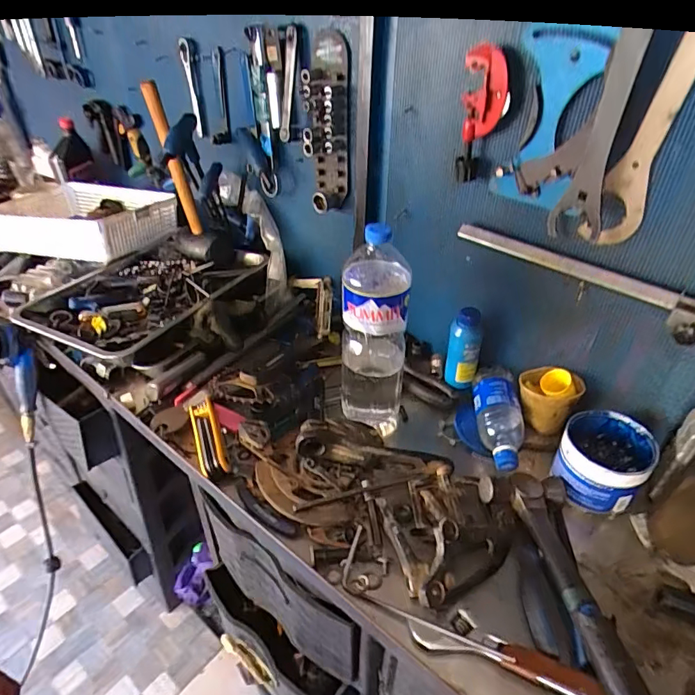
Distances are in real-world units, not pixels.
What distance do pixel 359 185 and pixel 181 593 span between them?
98.6 cm

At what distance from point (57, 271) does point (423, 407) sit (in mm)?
758

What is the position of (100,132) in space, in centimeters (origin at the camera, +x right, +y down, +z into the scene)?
(-57.3, -50.0, 113.3)

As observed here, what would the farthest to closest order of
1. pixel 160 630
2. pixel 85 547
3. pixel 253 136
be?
pixel 85 547 → pixel 160 630 → pixel 253 136

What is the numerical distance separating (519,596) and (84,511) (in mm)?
1151

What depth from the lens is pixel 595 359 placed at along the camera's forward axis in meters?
0.658

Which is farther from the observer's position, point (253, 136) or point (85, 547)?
point (85, 547)

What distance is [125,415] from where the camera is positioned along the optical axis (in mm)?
740

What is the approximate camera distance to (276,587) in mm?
661

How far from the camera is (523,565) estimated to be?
55.6cm

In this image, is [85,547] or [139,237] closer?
[139,237]

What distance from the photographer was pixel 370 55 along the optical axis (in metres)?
0.678

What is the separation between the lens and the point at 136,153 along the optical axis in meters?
1.054

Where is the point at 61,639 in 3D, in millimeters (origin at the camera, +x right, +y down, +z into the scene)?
(-736, 752, 1250)

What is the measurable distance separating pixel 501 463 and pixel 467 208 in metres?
0.340

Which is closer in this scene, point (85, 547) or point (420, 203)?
point (420, 203)

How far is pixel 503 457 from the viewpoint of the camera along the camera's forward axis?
0.643 metres

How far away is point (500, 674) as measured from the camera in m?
0.477

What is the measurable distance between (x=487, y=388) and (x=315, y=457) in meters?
0.267

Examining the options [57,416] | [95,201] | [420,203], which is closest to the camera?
[420,203]

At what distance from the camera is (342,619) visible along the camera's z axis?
552 millimetres

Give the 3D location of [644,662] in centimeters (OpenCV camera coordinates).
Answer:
(29.6, 31.4, 49.1)

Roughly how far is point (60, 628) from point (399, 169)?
1.402 m
